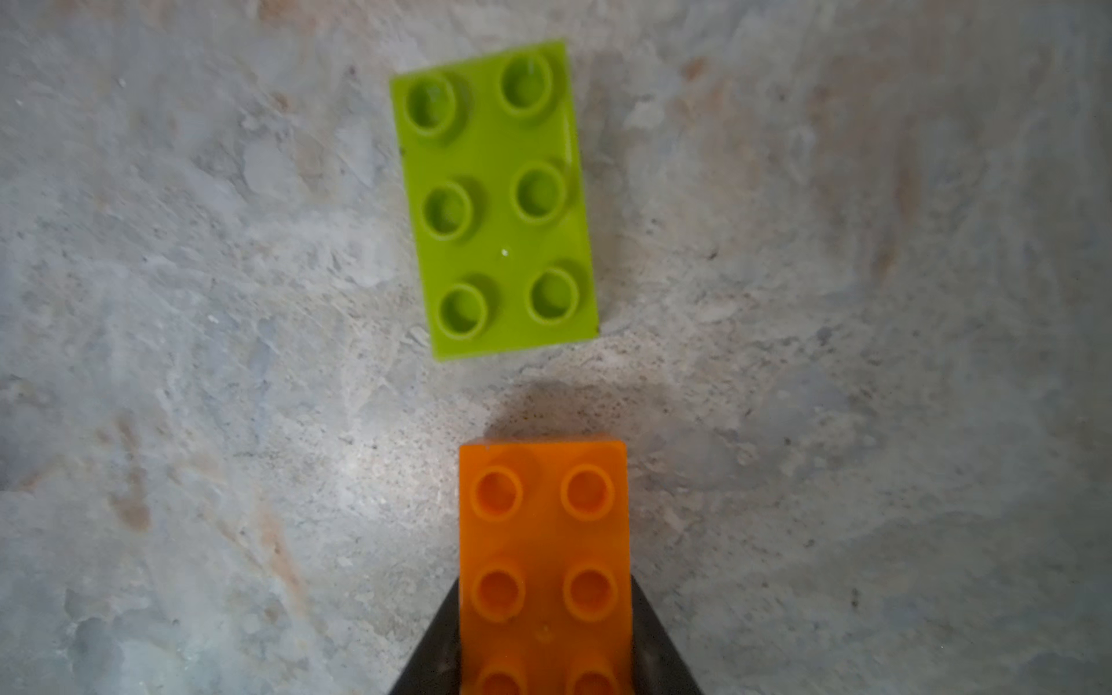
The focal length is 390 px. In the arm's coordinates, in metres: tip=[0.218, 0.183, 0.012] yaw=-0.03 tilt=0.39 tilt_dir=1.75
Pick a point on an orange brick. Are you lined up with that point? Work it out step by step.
Orange brick: pixel (542, 517)
Going straight down, the gripper lands at: (541, 590)
Gap right in the picture ≈ 0.001 m
Gap up in the picture ≈ 0.026 m
Picture right, in the arm's axes = (cos(yaw), sin(yaw)) = (cos(-0.03), sin(-0.03)) = (1.000, -0.030)
Picture up, in the arm's axes = (-sin(yaw), cos(yaw)) = (0.030, 1.000)
Move = gap right × picture right + gap up × picture up = 0.001 × (1.000, -0.030) + 0.026 × (0.030, 1.000) = (0.002, 0.026) m
New position = tip + move = (0.218, 0.183) + (0.002, 0.026) = (0.220, 0.209) m
Distance to move = √(0.002² + 0.026²) = 0.026 m
Lined up (within 0.02 m)? 0.026 ≥ 0.02, so no
